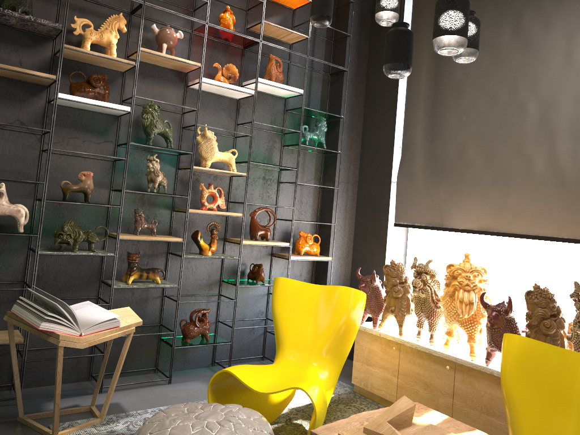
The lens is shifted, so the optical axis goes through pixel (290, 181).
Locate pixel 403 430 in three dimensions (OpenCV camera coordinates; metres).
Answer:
(0.56, 1.22, 2.46)

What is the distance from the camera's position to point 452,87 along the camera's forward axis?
4.13m

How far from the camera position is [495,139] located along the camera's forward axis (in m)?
3.79

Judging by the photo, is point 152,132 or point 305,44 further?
point 305,44

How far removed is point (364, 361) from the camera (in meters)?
3.79

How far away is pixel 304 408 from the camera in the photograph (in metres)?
3.45

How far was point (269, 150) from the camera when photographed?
455 cm

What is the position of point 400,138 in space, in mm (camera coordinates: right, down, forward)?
(1031, -398, 4664)

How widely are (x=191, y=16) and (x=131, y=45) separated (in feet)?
1.94

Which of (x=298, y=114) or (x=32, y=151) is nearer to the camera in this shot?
(x=32, y=151)

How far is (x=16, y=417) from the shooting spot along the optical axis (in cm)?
294

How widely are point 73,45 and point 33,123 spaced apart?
0.63 m

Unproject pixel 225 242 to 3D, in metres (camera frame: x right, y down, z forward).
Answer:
(-0.55, 0.52, 4.26)

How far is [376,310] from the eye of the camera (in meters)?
3.74

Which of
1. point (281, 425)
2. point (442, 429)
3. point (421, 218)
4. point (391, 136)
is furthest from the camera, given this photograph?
point (391, 136)

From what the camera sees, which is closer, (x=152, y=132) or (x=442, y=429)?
(x=442, y=429)

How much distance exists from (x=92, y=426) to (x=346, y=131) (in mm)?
3210

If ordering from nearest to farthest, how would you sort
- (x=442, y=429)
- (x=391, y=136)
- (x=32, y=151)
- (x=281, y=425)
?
(x=442, y=429) → (x=281, y=425) → (x=32, y=151) → (x=391, y=136)

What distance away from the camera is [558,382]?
80.2 inches

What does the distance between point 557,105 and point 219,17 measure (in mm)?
2646

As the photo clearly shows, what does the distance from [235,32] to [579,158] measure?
2.66m

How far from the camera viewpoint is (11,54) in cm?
333

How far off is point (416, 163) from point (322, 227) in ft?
3.62
